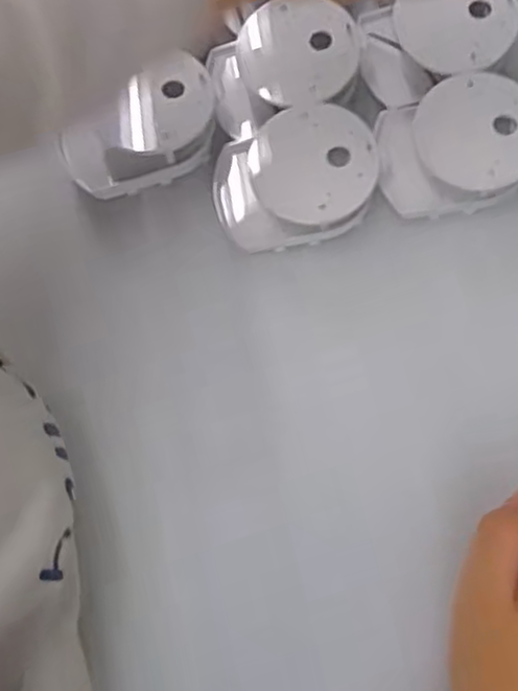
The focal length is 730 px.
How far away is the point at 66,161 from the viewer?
1.188 feet

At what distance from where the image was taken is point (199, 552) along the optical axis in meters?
0.343

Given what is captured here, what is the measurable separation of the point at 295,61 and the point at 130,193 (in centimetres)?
10.9

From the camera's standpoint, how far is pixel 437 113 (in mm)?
355

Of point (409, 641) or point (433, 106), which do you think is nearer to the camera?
point (409, 641)

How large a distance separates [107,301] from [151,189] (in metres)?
0.066

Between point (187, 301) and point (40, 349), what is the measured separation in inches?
2.90

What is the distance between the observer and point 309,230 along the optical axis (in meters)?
0.361

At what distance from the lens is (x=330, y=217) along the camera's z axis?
13.74 inches

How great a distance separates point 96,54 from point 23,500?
0.160 meters

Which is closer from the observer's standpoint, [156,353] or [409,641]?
[409,641]

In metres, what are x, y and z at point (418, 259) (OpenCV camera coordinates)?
(0.084, -0.045, 0.373)

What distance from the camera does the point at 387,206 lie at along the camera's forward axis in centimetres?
37.4

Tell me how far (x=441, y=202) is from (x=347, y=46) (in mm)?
93

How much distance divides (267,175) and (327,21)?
9.0 centimetres

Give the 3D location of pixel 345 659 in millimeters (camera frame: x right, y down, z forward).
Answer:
(39, 136, 317)

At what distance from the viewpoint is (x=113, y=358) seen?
14.40 inches

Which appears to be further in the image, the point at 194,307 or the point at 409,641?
the point at 194,307

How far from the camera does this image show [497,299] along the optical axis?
0.364 metres

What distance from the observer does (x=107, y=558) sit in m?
0.340

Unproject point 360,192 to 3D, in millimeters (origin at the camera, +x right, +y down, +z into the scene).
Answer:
(50, -74, 348)
